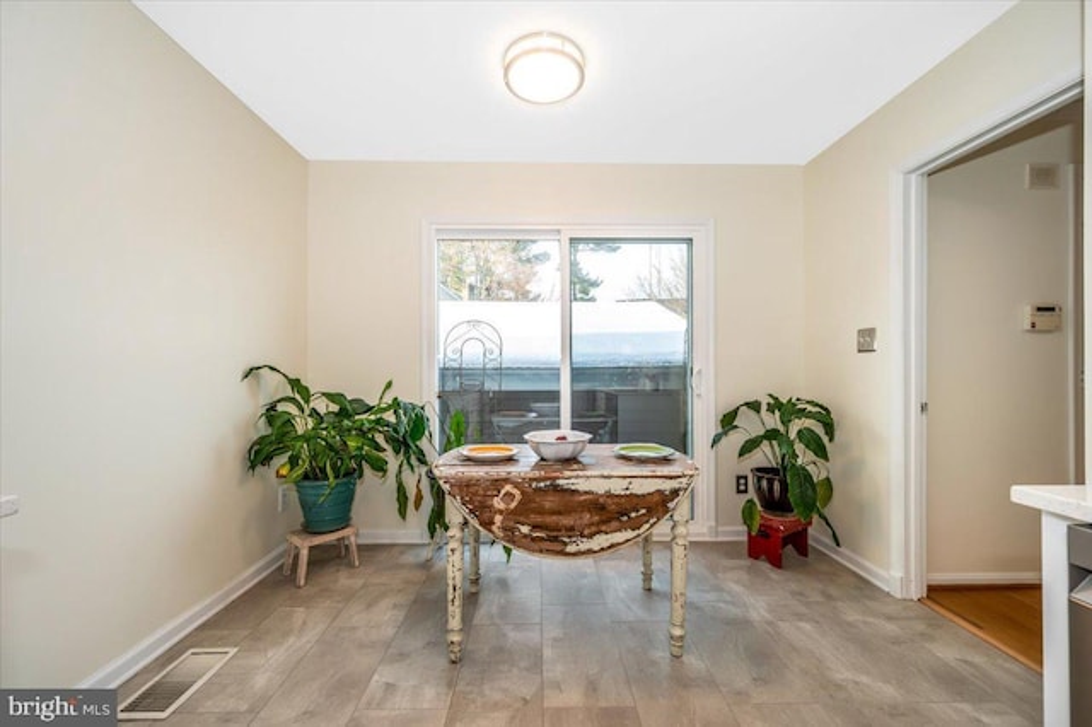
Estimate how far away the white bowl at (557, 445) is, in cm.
183.7
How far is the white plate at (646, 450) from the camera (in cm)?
192.2
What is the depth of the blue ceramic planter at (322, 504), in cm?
235.9
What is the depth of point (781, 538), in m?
2.494
